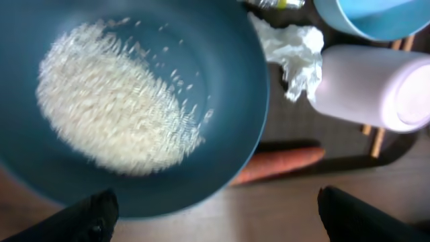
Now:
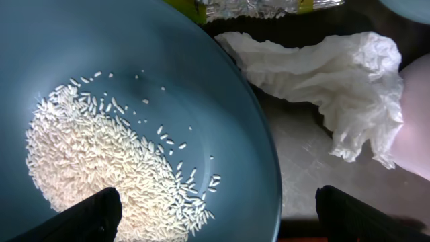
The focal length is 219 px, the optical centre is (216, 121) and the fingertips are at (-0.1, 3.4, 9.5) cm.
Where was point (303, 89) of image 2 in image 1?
[277, 53]
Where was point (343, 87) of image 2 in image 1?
[296, 55]
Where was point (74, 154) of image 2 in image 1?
[94, 86]
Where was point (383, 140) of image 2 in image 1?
[312, 87]
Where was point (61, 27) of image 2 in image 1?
out of view
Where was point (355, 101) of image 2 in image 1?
[302, 63]
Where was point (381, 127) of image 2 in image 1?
[312, 80]
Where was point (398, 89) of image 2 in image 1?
[321, 59]
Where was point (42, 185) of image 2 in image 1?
[53, 113]
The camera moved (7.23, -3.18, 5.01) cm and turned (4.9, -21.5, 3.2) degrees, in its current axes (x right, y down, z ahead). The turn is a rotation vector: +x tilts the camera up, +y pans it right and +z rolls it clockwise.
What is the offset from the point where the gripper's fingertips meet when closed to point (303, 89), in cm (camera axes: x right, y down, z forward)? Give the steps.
Match in image 1: (277, 53)
Lens distortion: small
Corrected for the turn = (277, 53) rotated by (-4.9, 21.5, -3.2) degrees = (374, 56)
Disparity in x = 374 − 303 = 71 px
Pixels from centre = 374 − 216 = 158 px
Depth = (focal length × move right − pixels from centre × move ahead) ÷ disparity = (219 × 7.23 − 158 × 5.01) ÷ 71 = (1583.37 − 791.58) ÷ 71 = 791.79 ÷ 71 = 11.2 cm
Right of the camera = (x − centre x) × depth ÷ focal length = (303 − 216) × 11.2 ÷ 219 = 4.4 cm
Down from the camera = (y − centre y) × depth ÷ focal length = (89 − 121) × 11.2 ÷ 219 = -1.6 cm
From the fingertips = (right, down, depth) − fingertips = (4.4, -1.6, 11.2) − (-0.1, 3.4, 9.5) = (4.5, -5.0, 1.7) cm
If I closed now, would that point be between the fingertips? no
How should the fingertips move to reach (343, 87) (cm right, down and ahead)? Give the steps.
Match in image 1: (296, 55)
Lens distortion: small
Corrected for the turn = (296, 55) rotated by (-4.9, 21.5, -3.2) degrees = (401, 54)
Disparity in x = 401 − 343 = 58 px
Pixels from centre = 401 − 216 = 185 px
Depth = (focal length × move right − pixels from centre × move ahead) ÷ disparity = (219 × 7.23 − 185 × 5.01) ÷ 58 = (1583.37 − 926.85) ÷ 58 = 656.52 ÷ 58 = 11.3 cm
Right of the camera = (x − centre x) × depth ÷ focal length = (343 − 216) × 11.3 ÷ 219 = 6.6 cm
Down from the camera = (y − centre y) × depth ÷ focal length = (87 − 121) × 11.3 ÷ 219 = -1.8 cm
From the fingertips = (right, down, depth) − fingertips = (6.6, -1.8, 11.3) − (-0.1, 3.4, 9.5) = (6.7, -5.2, 1.8) cm
If I closed now, would that point be between the fingertips? no
